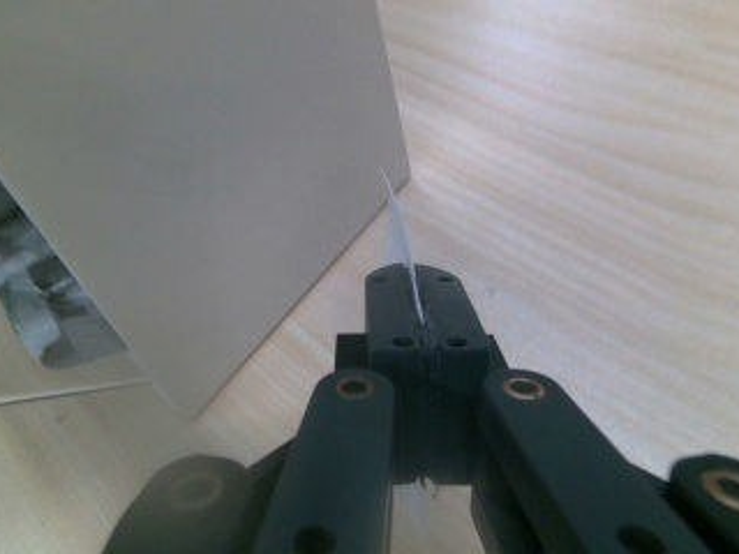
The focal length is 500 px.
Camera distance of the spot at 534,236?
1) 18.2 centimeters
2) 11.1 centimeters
1
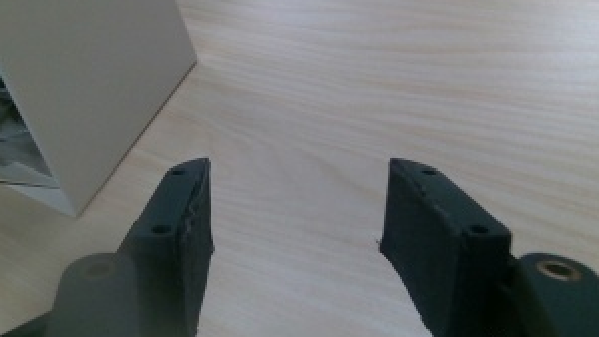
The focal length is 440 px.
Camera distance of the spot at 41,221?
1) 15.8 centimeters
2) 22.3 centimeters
2
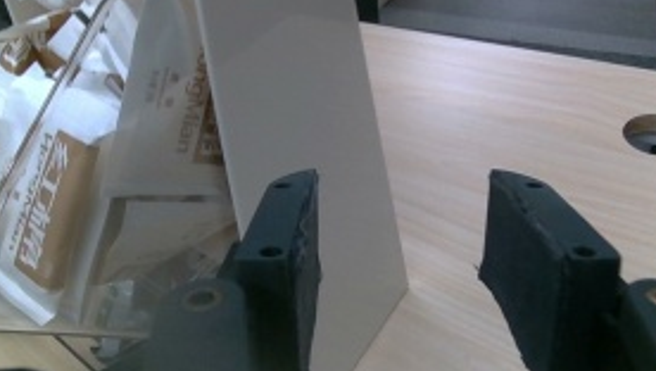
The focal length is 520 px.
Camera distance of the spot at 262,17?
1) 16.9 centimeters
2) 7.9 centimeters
1
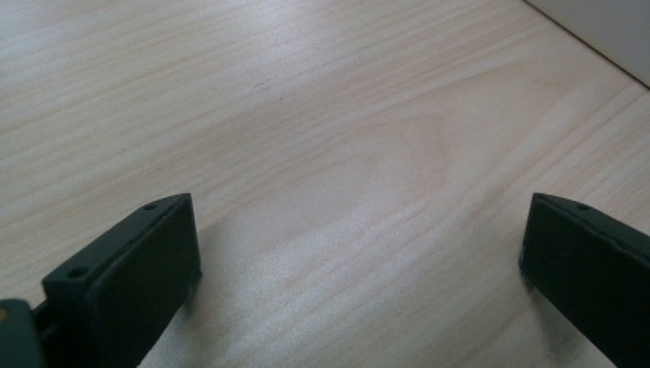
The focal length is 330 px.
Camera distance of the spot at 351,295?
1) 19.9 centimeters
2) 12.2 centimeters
2
